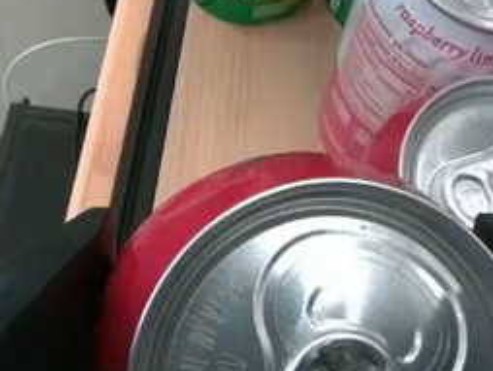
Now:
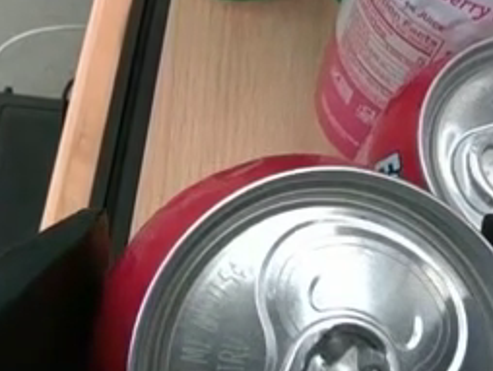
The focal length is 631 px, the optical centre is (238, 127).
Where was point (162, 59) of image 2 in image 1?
[177, 80]
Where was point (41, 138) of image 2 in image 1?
[59, 149]
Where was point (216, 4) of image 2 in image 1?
[228, 29]
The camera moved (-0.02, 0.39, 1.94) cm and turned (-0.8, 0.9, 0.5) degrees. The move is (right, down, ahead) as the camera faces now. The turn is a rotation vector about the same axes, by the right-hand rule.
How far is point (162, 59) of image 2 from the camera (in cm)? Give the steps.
In image 1: (177, 80)
Lens distortion: small
Without the rotation = (177, 80) rotated by (0.8, -0.9, -0.5) degrees = (166, 72)
Shift in y = 72 - 59 = 13 px
Pixels from centre = 72 - 127 = -55 px
Depth = (focal length * move down - pixels from centre * move ahead) / shift = (631 * 0.39 - (-55) * 1.94) / 13 = (246.09 - (-106.7)) / 13 = 352.79 / 13 = 27.1 cm
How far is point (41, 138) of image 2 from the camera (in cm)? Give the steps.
In image 1: (59, 149)
Lens distortion: small
Without the rotation = (59, 149) rotated by (0.8, -0.9, -0.5) degrees = (48, 142)
Shift in x = 48 - 41 = 7 px, too small to triangulate
Depth: about 61.7 cm
